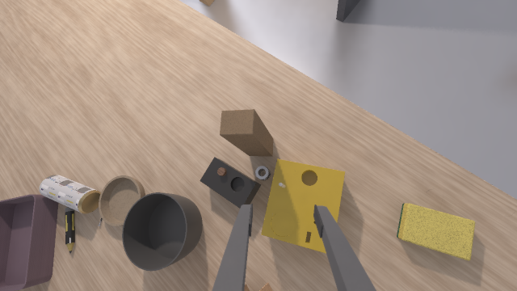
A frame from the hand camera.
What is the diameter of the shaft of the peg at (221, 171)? 0.015 metres
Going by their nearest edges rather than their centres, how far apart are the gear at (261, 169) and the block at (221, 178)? 0.008 metres
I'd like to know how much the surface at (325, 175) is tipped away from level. 0 degrees
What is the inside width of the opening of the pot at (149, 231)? 0.128 metres
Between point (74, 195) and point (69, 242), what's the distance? 0.114 metres
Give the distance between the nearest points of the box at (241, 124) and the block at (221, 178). 0.037 metres
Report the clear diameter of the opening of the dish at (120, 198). 0.097 metres
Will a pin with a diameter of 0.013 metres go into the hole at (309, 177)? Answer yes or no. yes
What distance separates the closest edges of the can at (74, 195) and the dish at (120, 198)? 0.007 metres
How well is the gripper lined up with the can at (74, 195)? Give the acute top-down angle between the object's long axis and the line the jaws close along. 16 degrees
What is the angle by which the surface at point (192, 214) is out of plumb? 3 degrees
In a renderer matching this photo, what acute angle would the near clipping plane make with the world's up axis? 71 degrees
